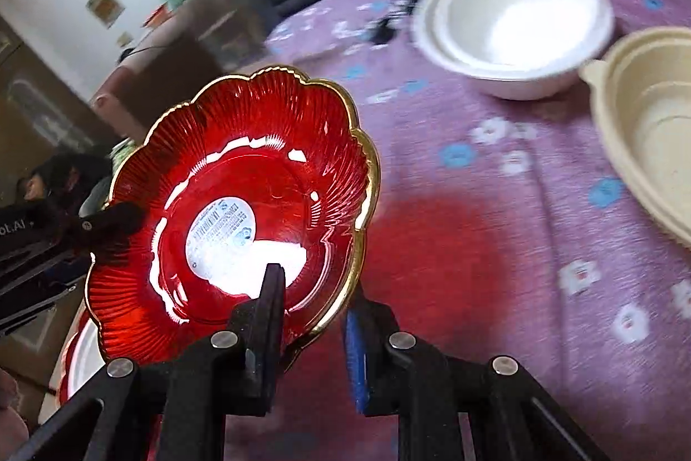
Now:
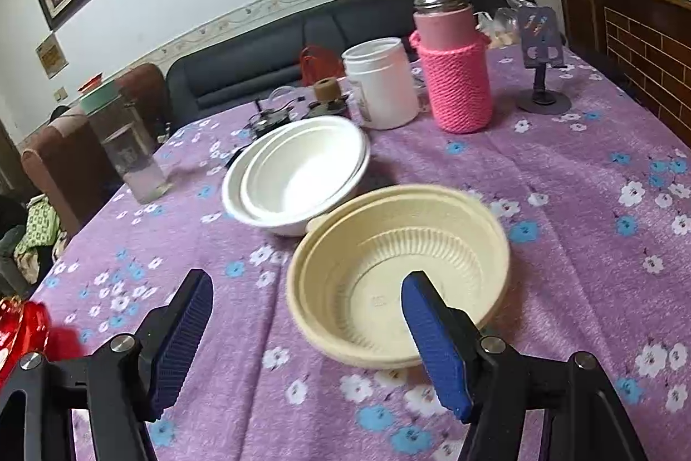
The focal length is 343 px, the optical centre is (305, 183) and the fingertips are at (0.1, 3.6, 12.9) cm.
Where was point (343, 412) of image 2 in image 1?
[683, 338]
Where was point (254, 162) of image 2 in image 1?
[448, 7]
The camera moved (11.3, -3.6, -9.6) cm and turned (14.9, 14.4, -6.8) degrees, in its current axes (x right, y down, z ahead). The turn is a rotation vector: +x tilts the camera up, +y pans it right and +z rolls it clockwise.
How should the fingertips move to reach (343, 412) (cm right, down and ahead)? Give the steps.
Match in image 1: (683, 338)
Lens distortion: too large to triangulate
Estimated depth ≈ 17.5 cm
Right of the camera ≈ 2.3 cm
Down from the camera ≈ 14.0 cm
Offset = (right, down, depth) - fingertips = (2.3, 14.0, 17.5) - (0.1, 3.6, 12.9) = (2.2, 10.4, 4.6) cm
Would closing now pinch that exact spot? no
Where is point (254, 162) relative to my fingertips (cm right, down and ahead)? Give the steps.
Match in image 1: (448, 7)
Lens distortion: too large to triangulate
Estimated depth ≈ 37.1 cm
Right of the camera = (x - centre x) * depth / focal length = (254 - 305) * 37.1 / 343 = -5.5 cm
Down from the camera = (y - centre y) * depth / focal length = (162 - 183) * 37.1 / 343 = -2.3 cm
Offset = (right, down, depth) - fingertips = (-5.5, -2.3, 37.1) - (0.1, 3.6, 12.9) = (-5.6, -5.9, 24.2) cm
Would closing now pinch that exact spot? no
